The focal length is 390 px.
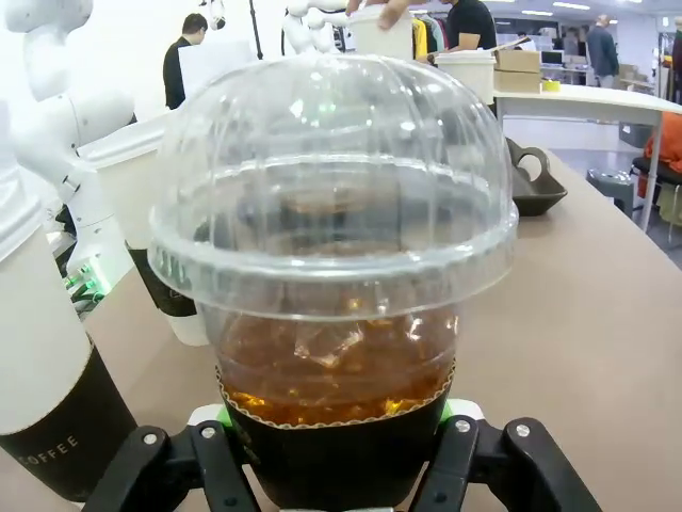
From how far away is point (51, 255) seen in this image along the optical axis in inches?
4.78

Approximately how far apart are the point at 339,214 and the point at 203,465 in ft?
0.23

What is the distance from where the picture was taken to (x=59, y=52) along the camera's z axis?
52.7 cm

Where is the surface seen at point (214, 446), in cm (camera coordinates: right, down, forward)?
(-3.4, 4.7, 9.1)

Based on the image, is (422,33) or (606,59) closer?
(422,33)

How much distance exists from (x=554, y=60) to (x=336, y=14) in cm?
512.5

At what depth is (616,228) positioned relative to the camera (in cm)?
34.1

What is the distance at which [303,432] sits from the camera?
0.282ft

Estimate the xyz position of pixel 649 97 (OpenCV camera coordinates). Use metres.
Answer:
(1.676, -0.921, 1.464)

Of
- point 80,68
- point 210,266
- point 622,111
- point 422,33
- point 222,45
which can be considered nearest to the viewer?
point 210,266

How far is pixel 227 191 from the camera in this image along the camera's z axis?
0.08 metres

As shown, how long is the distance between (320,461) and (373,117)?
8.3 centimetres

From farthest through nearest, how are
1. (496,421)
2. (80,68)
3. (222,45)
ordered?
1. (222,45)
2. (80,68)
3. (496,421)

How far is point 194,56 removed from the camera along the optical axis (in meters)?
1.93

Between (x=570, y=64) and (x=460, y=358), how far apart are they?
699.4 centimetres

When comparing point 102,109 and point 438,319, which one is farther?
point 102,109

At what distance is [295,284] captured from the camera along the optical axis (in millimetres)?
72

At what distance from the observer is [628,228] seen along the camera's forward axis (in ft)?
1.10

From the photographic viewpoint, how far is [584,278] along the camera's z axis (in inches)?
11.07

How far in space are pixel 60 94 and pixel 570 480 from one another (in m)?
0.77

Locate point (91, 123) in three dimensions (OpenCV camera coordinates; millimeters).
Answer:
(-427, -245, 529)

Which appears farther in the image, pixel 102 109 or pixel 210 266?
pixel 102 109

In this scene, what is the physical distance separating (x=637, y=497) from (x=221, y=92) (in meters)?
0.24
